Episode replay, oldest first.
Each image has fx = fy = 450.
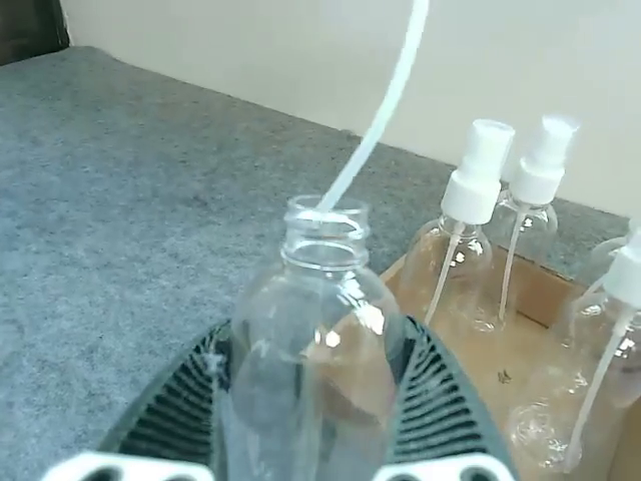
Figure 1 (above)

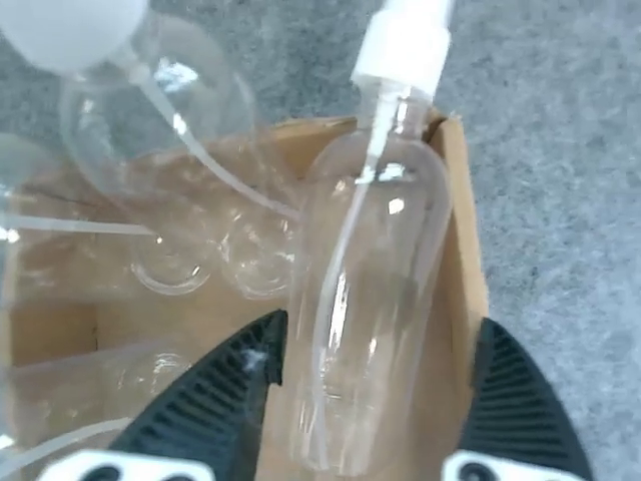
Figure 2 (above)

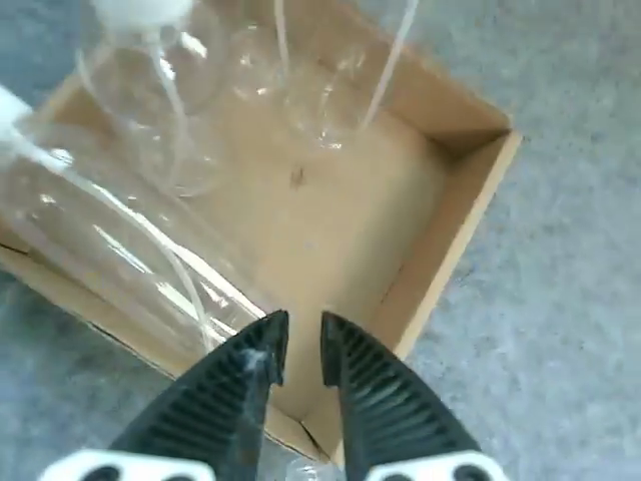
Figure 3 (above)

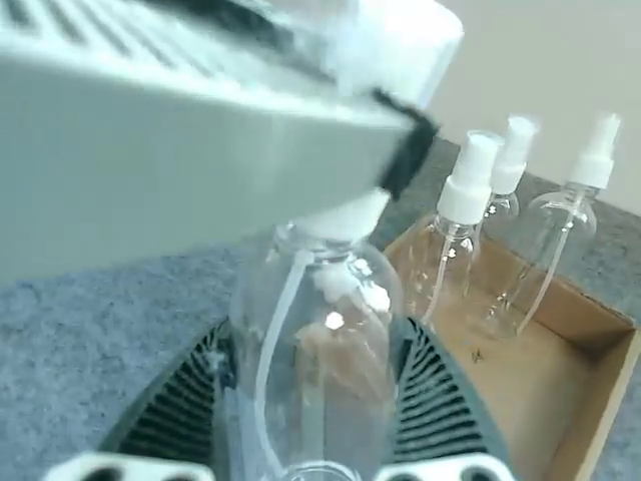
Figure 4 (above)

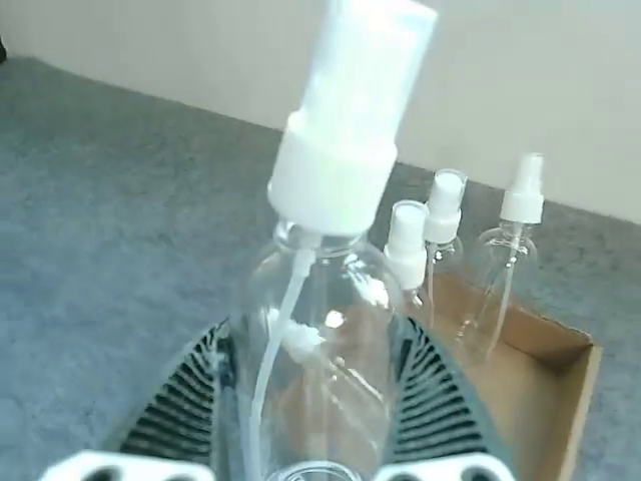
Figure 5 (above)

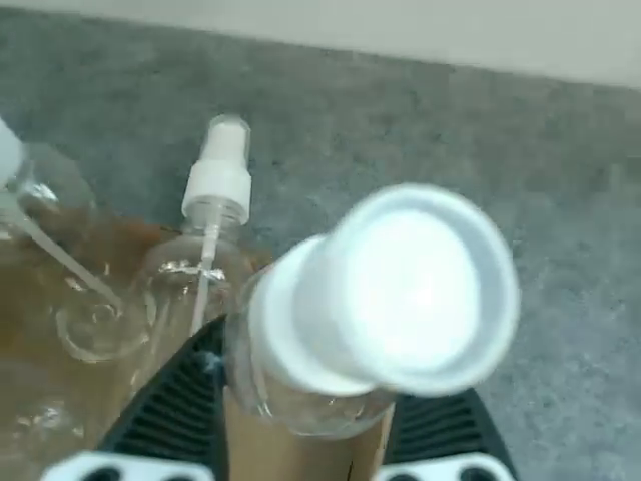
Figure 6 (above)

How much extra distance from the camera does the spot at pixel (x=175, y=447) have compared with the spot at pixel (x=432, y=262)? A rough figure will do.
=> 2 centimeters behind.
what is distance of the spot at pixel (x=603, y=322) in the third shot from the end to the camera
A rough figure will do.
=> About 29 centimeters.
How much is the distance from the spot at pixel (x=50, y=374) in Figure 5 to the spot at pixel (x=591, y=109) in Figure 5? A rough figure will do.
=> I'd say 47 centimeters.
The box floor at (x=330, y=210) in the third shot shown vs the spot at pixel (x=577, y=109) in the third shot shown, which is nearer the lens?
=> The box floor at (x=330, y=210) in the third shot shown is nearer the lens.
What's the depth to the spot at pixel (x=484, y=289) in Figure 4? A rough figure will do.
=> 33 centimeters.
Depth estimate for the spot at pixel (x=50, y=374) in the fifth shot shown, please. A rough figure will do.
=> Depth: 31 centimeters.
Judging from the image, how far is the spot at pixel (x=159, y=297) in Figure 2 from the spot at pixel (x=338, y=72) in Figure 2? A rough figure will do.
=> roughly 11 centimeters
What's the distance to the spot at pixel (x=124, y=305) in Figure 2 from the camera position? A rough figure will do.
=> Maybe 18 centimeters.
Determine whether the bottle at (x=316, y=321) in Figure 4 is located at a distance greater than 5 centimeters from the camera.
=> yes
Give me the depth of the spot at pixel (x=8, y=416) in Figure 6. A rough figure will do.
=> Around 16 centimeters.
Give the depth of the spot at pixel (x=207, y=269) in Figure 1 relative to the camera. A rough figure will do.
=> Somewhere near 32 centimeters.
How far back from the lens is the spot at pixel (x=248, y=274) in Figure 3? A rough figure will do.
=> 20 centimeters from the camera.
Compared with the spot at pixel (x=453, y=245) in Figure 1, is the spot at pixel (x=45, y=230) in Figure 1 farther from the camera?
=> yes
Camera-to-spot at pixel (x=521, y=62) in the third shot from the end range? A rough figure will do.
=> Close to 41 centimeters.
